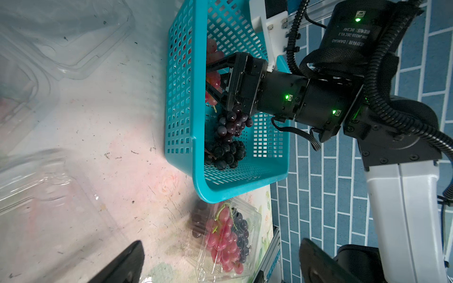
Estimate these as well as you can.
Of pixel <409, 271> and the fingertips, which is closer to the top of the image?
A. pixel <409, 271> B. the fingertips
B. the fingertips
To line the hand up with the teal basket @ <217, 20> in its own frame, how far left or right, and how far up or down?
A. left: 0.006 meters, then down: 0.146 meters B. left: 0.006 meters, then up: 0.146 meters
B. left: 0.006 meters, then up: 0.146 meters
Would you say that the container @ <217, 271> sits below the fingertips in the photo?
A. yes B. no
A. yes
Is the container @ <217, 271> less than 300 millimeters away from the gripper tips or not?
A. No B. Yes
B. Yes
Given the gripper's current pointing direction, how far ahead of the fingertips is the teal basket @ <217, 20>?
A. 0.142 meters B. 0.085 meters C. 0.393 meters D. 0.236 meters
D. 0.236 meters
